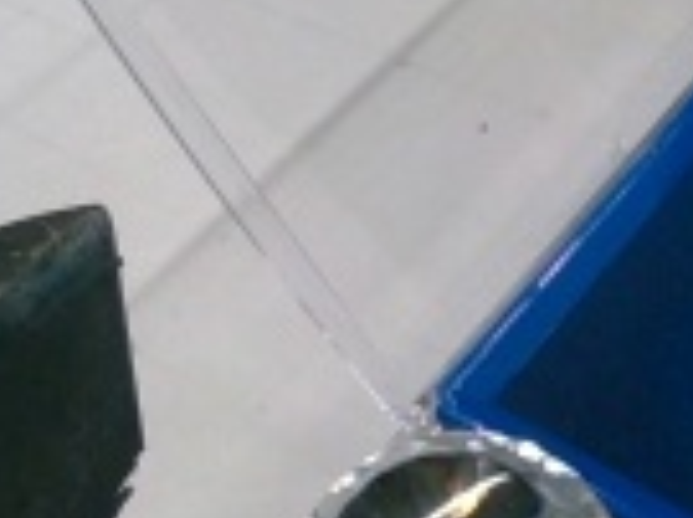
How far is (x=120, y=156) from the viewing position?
26.3 centimetres

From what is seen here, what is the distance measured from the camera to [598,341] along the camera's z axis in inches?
7.16

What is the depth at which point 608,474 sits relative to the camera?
16.6cm

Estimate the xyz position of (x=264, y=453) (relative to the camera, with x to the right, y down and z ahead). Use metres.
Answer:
(-0.014, 0.035, 0.202)

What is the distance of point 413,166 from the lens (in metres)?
0.20

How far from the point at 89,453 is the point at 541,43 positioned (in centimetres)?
15.0

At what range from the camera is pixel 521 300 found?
189 millimetres

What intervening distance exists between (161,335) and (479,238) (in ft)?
0.21

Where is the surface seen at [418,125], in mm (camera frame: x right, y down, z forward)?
(13, -24, 203)

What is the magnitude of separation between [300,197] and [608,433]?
61mm

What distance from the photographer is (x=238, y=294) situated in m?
0.23

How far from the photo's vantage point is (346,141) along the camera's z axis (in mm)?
186

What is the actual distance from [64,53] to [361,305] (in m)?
0.14

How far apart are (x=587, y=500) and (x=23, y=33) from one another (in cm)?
23.7

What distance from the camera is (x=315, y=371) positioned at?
212mm

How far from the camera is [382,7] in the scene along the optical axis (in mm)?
185

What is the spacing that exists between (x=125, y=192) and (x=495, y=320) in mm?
102

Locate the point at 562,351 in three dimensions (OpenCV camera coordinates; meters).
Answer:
(0.036, 0.015, 0.182)
